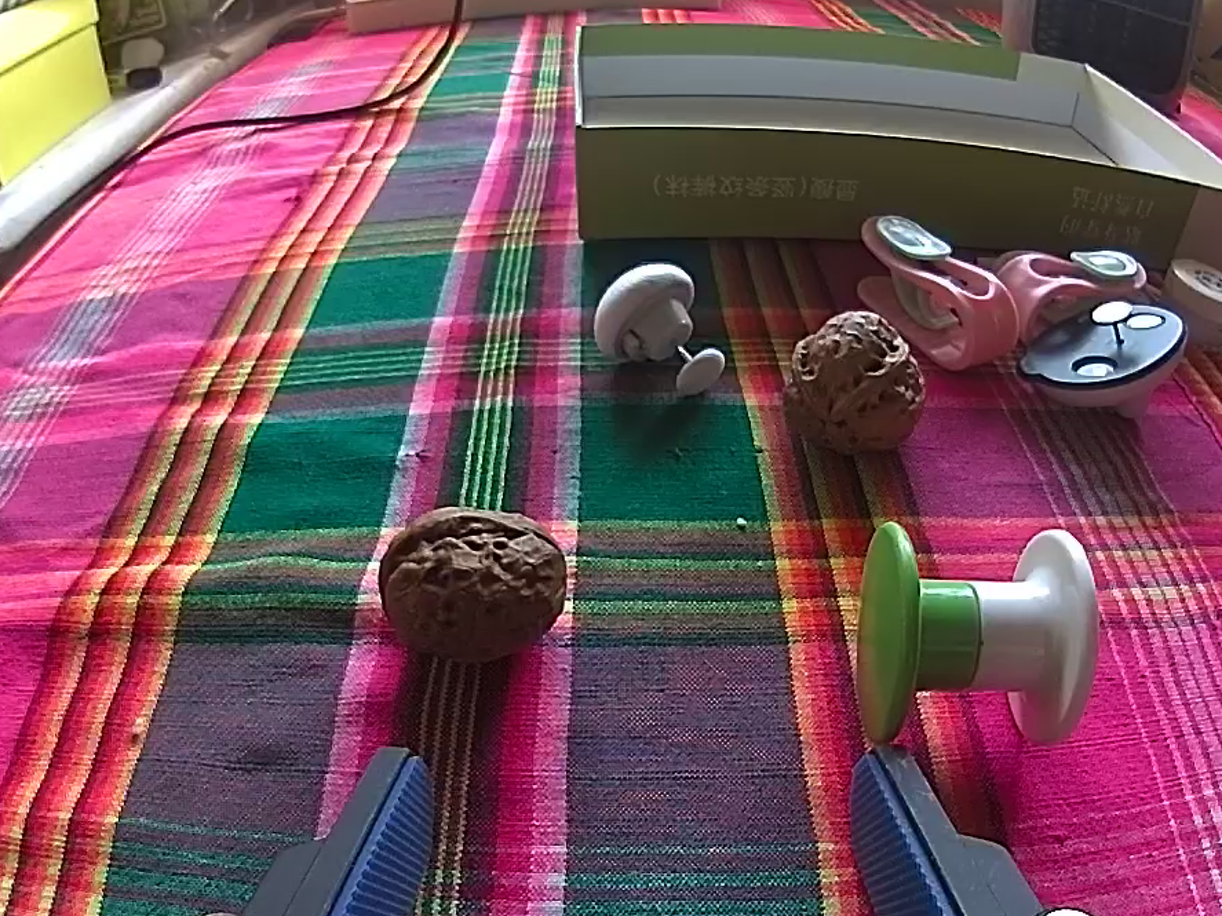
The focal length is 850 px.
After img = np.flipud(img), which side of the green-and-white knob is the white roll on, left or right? right
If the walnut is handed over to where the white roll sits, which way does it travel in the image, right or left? right
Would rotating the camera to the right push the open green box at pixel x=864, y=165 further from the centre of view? no
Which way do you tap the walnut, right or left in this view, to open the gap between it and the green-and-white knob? left
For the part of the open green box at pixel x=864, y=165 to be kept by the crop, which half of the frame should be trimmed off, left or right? left
